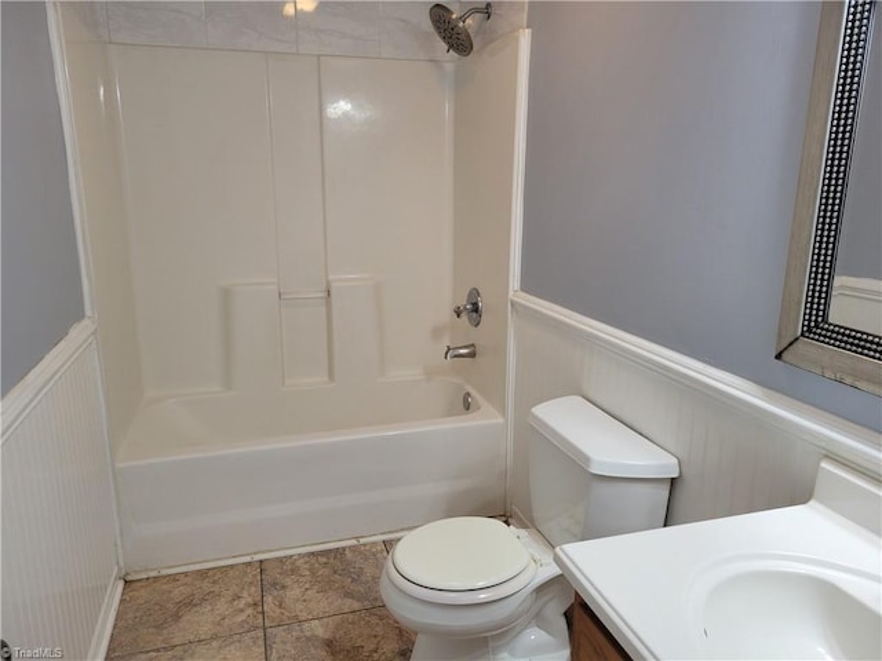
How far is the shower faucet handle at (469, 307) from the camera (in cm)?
262.9
